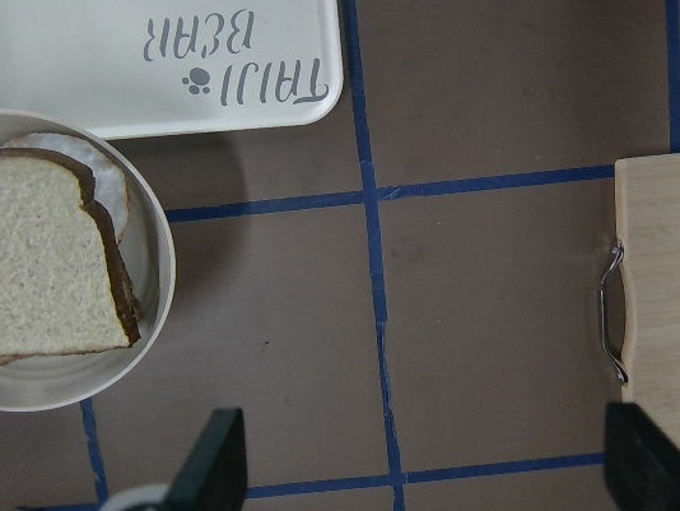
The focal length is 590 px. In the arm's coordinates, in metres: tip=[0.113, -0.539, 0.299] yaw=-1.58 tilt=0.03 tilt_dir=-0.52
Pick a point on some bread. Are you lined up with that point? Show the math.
Bread: pixel (50, 291)
Spot straight below the gripper: (389, 245)
Error right in the picture ≈ -0.216 m
Error up in the picture ≈ -0.011 m
Picture right, in the arm's axes = (cos(yaw), sin(yaw)) = (cos(-1.58), sin(-1.58)) = (-0.009, -1.000)
Picture up, in the arm's axes = (-sin(yaw), cos(yaw)) = (1.000, -0.009)
Move = error right × picture right + error up × picture up = -0.216 × (-0.009, -1.000) + (-0.011) × (1.000, -0.009) = (-0.009, 0.216) m
New position = tip + move = (0.113, -0.539) + (-0.009, 0.216) = (0.104, -0.323) m
Distance to move = √((-0.009)² + 0.216²) = 0.216 m
Lined up (within 0.02 m)? 0.216 ≥ 0.02, so no
